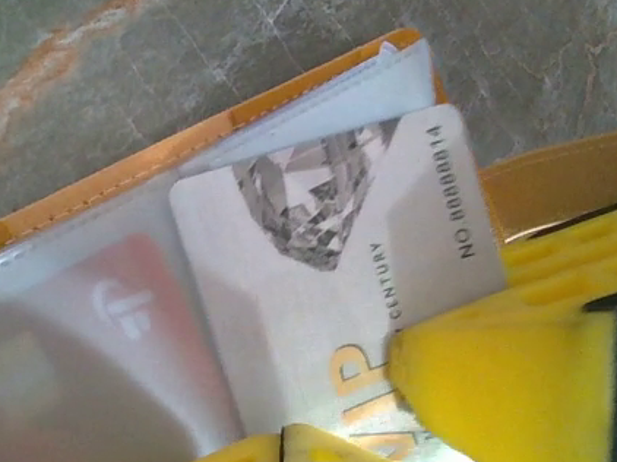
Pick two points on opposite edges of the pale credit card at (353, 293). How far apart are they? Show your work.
Real span ≈ 6.2 cm
Opposite edges: (311, 143), (400, 456)
Span in pixels = √((400 − 311)² + (456 − 143)²) = 325 px
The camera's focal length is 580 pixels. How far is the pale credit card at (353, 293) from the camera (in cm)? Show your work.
Depth = focal length × real span ÷ span in pixels = 580 × 6.2 ÷ 325 = 11.1 cm
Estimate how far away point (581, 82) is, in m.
0.20
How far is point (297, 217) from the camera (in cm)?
9.9
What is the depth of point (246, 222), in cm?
9.7
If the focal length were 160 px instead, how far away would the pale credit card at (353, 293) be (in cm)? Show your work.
Depth = focal length × real span ÷ span in pixels = 160 × 6.2 ÷ 325 = 3.1 cm
